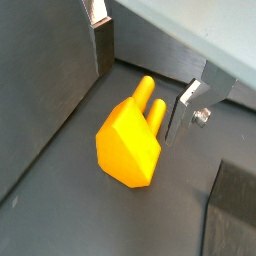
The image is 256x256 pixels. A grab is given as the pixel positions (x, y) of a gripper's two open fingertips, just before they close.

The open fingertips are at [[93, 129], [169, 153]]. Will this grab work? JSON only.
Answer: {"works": false, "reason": "slips"}

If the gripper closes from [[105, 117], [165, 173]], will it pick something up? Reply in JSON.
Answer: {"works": false, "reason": "slips"}

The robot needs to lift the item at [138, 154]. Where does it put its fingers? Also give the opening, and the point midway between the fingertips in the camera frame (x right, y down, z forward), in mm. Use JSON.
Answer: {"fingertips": [[93, 164], [153, 119]], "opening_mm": 82, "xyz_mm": [1, 9, 177]}

